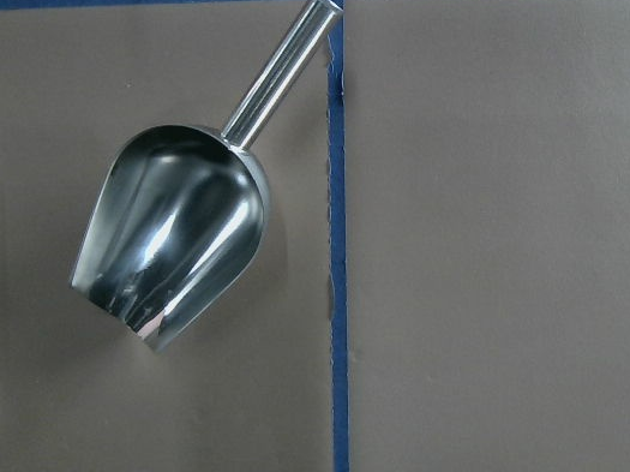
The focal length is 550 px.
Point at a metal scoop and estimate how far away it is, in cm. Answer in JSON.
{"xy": [174, 237], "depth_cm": 32.4}
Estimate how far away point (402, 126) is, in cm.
34.5
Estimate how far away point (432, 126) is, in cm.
34.4
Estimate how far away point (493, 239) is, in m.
0.344
